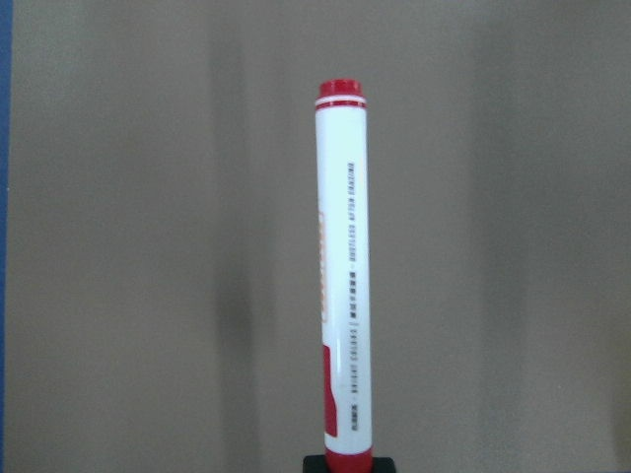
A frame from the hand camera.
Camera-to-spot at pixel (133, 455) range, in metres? About 0.224 m.
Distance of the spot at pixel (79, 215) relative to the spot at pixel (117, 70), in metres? About 0.075 m.
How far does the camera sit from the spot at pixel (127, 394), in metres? About 0.225 m.
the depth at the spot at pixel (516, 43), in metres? About 0.236 m.
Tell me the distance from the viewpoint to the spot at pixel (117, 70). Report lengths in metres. About 0.228 m.
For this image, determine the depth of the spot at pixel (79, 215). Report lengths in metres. About 0.226 m.
